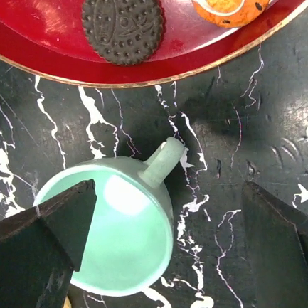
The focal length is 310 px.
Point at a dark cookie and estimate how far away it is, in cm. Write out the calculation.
Location: (123, 20)
Endpoints: (82, 21), (164, 21)
Span in the image = 164 - 82 = 82 px
Real span ~ 4.9 cm
Distance from the camera = focal length * real span / span in the image = 310 * 4.9 / 82 = 18.5 cm
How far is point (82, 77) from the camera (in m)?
0.182
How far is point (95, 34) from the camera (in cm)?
18.5
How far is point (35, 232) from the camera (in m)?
0.088
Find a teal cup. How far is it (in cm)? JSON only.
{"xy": [119, 225], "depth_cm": 22.2}
